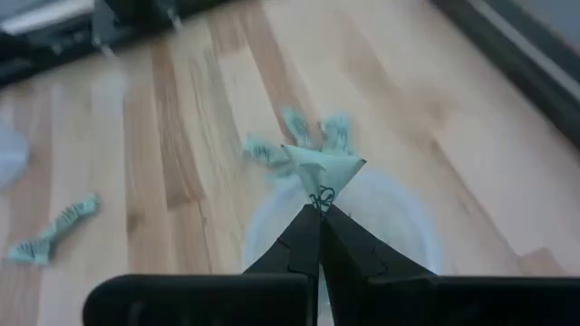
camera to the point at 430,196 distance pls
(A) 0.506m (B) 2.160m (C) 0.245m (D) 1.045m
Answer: (C)
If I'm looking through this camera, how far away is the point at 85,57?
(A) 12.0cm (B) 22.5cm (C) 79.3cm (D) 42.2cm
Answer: (D)
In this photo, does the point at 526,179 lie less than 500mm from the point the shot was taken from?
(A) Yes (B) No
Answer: (A)
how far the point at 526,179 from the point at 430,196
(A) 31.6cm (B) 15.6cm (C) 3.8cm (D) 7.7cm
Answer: (D)
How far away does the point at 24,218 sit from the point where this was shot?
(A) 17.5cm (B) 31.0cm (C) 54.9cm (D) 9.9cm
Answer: (B)
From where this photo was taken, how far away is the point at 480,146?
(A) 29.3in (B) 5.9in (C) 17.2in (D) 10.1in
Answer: (D)
